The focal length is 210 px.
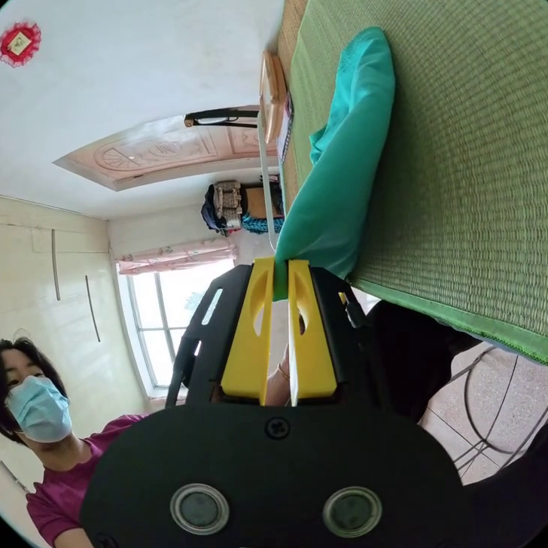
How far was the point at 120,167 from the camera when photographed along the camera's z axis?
1964mm

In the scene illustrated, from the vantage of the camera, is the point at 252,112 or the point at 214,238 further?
the point at 214,238

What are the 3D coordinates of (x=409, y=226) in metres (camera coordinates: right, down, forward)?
(0.187, -0.063, 0.250)

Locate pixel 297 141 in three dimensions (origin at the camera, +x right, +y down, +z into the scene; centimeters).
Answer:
(10.3, -58.7, 82.0)

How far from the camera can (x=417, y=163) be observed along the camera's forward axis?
0.21 meters

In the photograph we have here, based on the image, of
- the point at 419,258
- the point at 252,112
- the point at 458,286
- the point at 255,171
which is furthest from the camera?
the point at 255,171

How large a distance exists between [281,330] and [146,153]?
3.69 meters

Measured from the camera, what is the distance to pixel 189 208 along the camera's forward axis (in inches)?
143.34

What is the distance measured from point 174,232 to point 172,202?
620 millimetres

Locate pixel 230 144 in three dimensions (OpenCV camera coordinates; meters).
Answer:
(-0.494, -1.437, 2.070)

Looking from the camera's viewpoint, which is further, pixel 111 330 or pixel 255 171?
pixel 111 330

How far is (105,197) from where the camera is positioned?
2480mm

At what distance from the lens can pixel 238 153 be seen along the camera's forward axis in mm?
2332

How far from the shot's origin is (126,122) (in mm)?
1144

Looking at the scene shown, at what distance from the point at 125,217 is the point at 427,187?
474.6 centimetres

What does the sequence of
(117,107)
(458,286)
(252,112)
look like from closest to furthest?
(458,286), (117,107), (252,112)

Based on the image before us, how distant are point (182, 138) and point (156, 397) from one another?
17.214 feet

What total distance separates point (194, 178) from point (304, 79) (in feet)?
7.96

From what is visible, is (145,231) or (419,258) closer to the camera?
(419,258)

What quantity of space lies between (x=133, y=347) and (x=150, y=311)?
942mm

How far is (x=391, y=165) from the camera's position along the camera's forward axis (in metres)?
0.26

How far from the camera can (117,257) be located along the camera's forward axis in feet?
12.11

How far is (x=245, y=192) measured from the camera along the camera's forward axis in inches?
117.77
